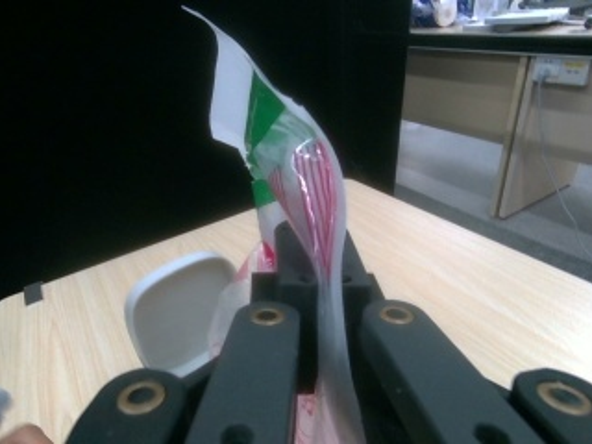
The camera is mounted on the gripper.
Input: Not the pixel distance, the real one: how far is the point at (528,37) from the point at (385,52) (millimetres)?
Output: About 457 millimetres
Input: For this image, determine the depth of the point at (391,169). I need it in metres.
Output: About 1.558 metres
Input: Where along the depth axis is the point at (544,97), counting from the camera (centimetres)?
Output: About 155.0 centimetres
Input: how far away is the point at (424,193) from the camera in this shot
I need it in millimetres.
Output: About 2166 millimetres
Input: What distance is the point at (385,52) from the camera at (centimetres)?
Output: About 129.3 centimetres
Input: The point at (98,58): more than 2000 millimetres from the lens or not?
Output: No
